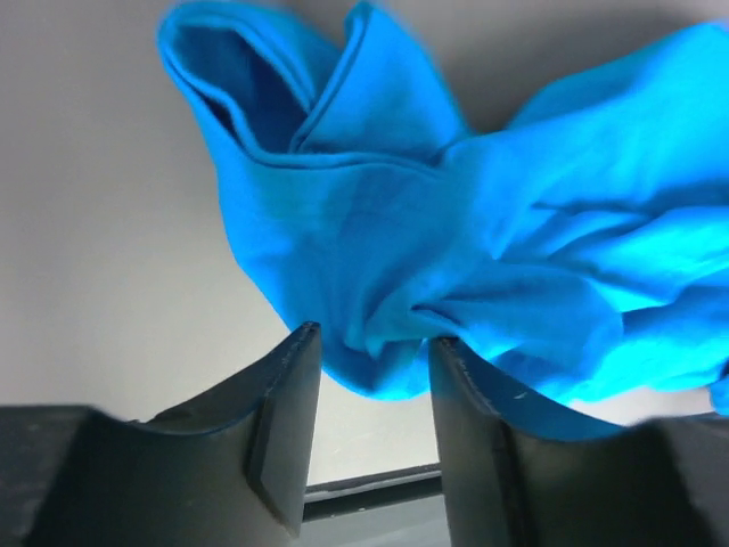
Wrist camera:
lateral offset of the blue cloth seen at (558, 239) from the gripper fingers? Measure in centimetres. Reply in plain English. Laterally, the blue cloth lies away from the gripper tips by 7.8cm right.
With 2cm more along my pointing direction, would I still be short of the blue cloth? Yes or no? Yes
